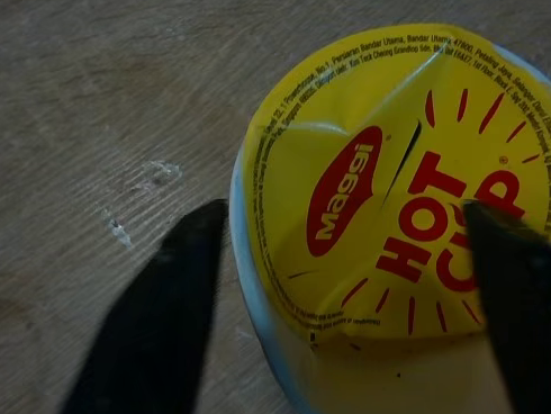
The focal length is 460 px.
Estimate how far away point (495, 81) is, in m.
0.116
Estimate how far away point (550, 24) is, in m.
0.201
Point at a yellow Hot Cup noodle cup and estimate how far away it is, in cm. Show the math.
Location: (404, 122)
Opposite edges: (406, 24), (423, 339)
Apparent span = sqrt((423 - 406)**2 + (339 - 24)**2) = 315 px
Real span ~ 8.4 cm
Depth = focal length * real span / apparent span = 460 * 8.4 / 315 = 12.3 cm
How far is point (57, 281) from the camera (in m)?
0.160
